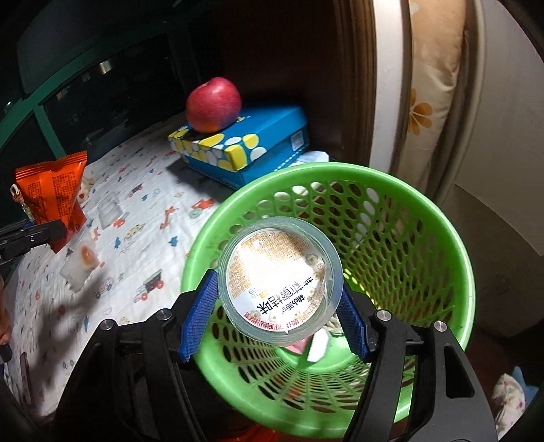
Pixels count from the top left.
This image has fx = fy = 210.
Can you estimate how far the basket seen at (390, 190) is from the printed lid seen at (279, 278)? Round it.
~18 cm.

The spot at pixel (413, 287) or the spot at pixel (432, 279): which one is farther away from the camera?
The spot at pixel (413, 287).

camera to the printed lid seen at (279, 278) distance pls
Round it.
~11 cm.

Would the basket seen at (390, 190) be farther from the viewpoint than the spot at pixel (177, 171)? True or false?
False.

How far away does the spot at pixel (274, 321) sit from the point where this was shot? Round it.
~9 cm.

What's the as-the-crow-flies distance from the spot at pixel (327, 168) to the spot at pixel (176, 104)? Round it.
~80 cm.

